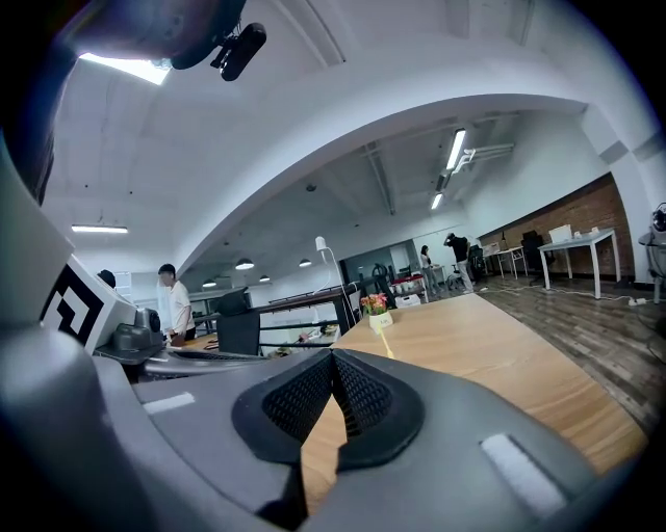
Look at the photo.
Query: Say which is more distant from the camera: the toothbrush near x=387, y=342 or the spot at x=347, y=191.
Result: The spot at x=347, y=191
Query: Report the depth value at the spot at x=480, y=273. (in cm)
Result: 364.1 centimetres
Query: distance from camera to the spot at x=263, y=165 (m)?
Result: 1.436 metres
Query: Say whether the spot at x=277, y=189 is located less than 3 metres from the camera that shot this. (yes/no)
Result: Yes
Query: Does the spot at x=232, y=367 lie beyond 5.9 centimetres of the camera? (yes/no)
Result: Yes
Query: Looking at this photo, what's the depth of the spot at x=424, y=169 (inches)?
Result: 136.2 inches
